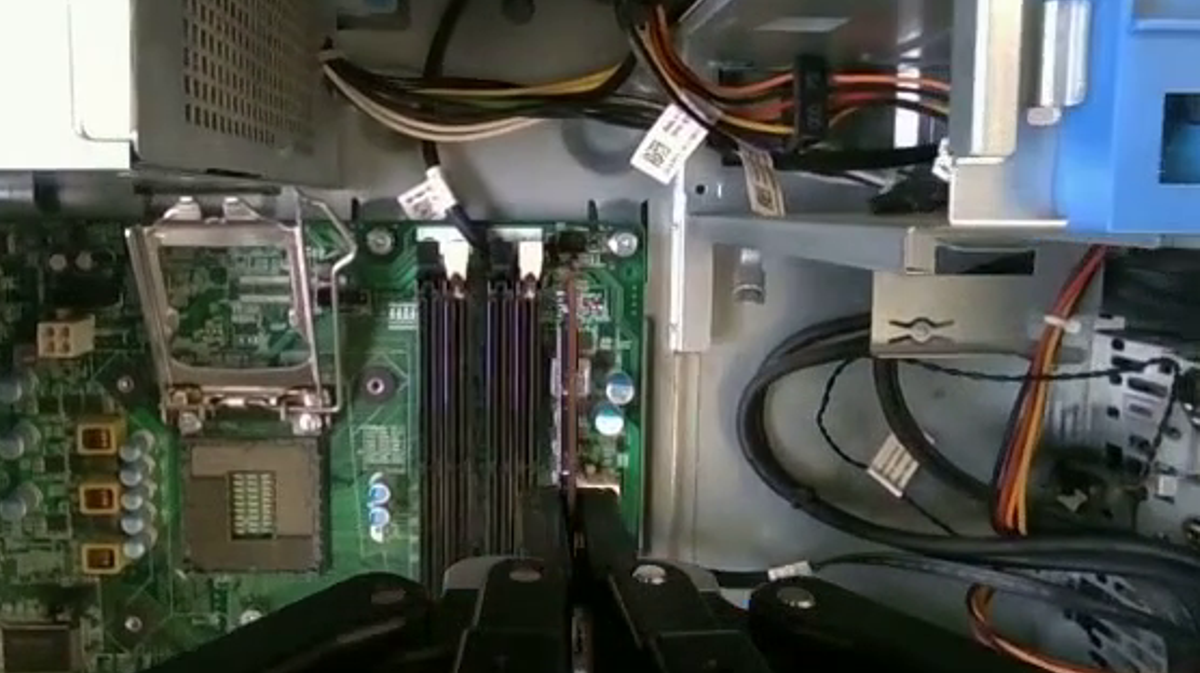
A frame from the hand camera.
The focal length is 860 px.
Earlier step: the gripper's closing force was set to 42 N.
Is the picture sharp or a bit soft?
A bit soft and grainy

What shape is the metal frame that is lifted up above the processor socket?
It is a roughly rectangular frame with an open middle.

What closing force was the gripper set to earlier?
42 N

Hey, how wide's the open processor socket @ [240, 497]?
4.1 cm.

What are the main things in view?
Circuit board, memory slots, cables, metal case, black gripper

